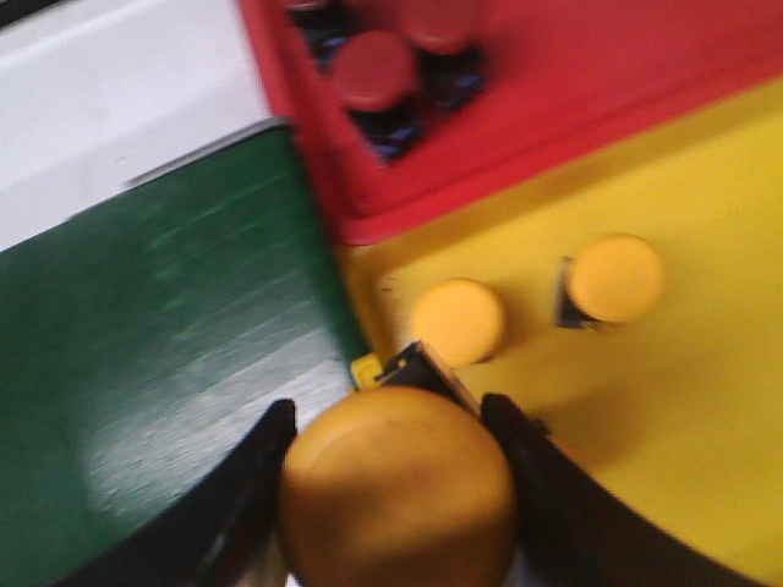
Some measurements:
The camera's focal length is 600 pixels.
Operator: For my lab report, what is the width of the yellow button at <616, 278>? I need it in cm. Round it.
Robot: 3
Operator: Need the farther of the yellow button at <616, 278> and the red plastic tray at <589, 72> from the camera.
Robot: red plastic tray
Operator: I'm wondering how far the red plastic tray at <589, 72> is from the yellow plastic tray at <664, 404>. I need it in cm. Round it.
Robot: 18
